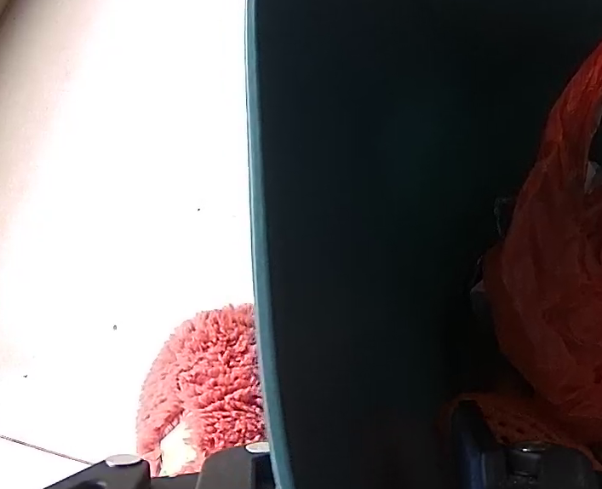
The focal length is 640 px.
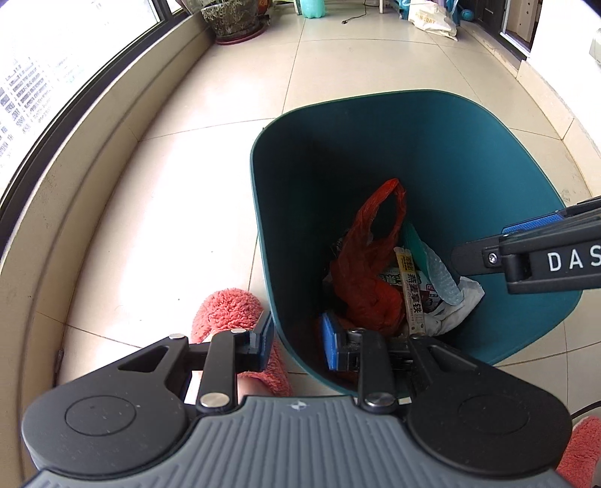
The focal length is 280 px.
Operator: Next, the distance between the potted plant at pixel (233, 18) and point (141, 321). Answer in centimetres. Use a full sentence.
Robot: In the real scene, the potted plant at pixel (233, 18) and point (141, 321) are separated by 120.9 centimetres, point to point.
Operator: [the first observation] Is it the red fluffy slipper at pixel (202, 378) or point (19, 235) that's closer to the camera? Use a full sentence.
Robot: Of point (19, 235) and the red fluffy slipper at pixel (202, 378), the one nearer the lens is the red fluffy slipper at pixel (202, 378).
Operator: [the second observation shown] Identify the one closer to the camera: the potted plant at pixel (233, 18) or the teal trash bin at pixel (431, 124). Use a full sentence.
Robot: Out of the potted plant at pixel (233, 18) and the teal trash bin at pixel (431, 124), closest to the camera is the teal trash bin.
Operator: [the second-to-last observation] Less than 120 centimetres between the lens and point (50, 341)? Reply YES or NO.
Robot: YES
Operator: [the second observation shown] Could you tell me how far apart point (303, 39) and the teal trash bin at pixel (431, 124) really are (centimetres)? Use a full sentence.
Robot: The vector from point (303, 39) to the teal trash bin at pixel (431, 124) has a length of 99.3 centimetres.
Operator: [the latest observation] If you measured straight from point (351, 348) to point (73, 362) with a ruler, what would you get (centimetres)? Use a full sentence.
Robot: Going straight from point (351, 348) to point (73, 362) covers 66.0 centimetres.
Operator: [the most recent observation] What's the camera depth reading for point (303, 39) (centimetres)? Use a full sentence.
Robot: Measured from the camera, point (303, 39) is 90.9 centimetres away.
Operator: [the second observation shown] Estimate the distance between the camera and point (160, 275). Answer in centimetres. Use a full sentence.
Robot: Point (160, 275) lies at roughly 51.1 centimetres from the camera.
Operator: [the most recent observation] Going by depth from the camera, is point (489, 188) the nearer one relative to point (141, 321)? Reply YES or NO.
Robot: YES
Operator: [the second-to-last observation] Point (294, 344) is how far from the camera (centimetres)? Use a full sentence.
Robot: By my estimate, point (294, 344) is 11.5 centimetres from the camera.
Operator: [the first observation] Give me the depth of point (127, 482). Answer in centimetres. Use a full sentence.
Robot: The distance between the camera and point (127, 482) comes out to 9.1 centimetres.
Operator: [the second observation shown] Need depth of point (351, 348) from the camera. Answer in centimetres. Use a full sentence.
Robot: The camera depth at point (351, 348) is 10.2 centimetres.
